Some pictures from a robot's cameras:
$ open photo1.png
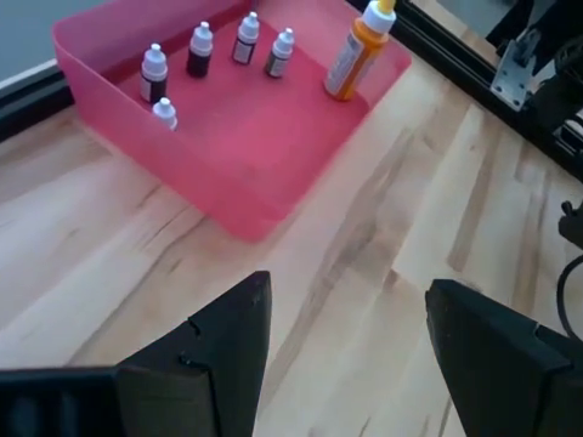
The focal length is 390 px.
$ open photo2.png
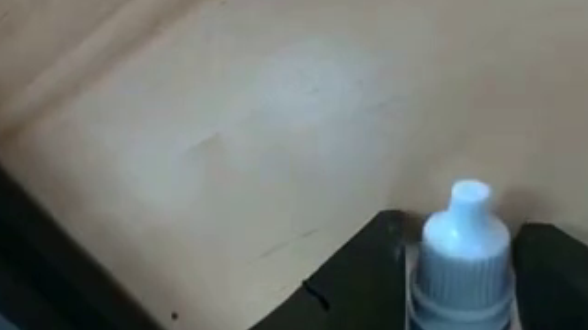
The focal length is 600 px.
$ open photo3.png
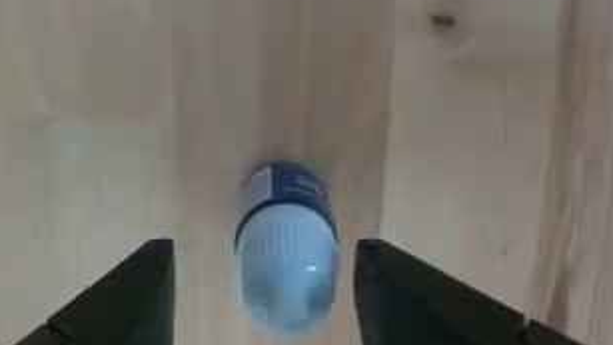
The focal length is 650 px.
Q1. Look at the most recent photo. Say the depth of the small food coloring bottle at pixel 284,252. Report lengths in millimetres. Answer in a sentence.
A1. Measured from the camera, the small food coloring bottle at pixel 284,252 is 107 millimetres away.

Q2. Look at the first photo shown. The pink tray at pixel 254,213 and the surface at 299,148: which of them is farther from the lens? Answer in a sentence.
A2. In terms of distance to the camera, between the pink tray at pixel 254,213 and the surface at 299,148 the larger belongs to the surface at 299,148.

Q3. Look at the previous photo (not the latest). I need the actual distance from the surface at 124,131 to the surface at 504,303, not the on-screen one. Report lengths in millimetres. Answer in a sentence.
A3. As the crow flies, the surface at 124,131 to the surface at 504,303 is 76 millimetres.

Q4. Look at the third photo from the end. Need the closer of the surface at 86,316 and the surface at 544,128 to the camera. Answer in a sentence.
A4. In the depth comparison of the surface at 86,316 and the surface at 544,128, the closer one is the surface at 86,316.

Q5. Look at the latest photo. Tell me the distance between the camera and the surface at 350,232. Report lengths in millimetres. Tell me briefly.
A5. The depth of the surface at 350,232 is 142 millimetres.

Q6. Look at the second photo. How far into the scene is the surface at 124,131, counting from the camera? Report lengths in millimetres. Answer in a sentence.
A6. The camera sees the surface at 124,131 at a depth of 119 millimetres.

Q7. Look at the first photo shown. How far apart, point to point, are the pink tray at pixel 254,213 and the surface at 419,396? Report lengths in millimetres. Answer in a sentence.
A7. The distance separating the pink tray at pixel 254,213 and the surface at 419,396 is roughly 178 millimetres.

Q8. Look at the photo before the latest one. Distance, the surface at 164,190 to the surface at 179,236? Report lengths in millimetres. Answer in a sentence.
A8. The straight-line distance between the surface at 164,190 and the surface at 179,236 is 12 millimetres.

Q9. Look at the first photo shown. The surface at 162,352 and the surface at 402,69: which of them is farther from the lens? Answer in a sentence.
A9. Of the surface at 162,352 and the surface at 402,69, the more remote from the camera is the surface at 402,69.

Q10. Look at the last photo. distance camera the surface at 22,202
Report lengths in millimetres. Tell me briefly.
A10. The camera depth at the surface at 22,202 is 136 millimetres.

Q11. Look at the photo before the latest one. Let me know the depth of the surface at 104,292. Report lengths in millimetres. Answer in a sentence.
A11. The distance from the camera to the surface at 104,292 is 142 millimetres.

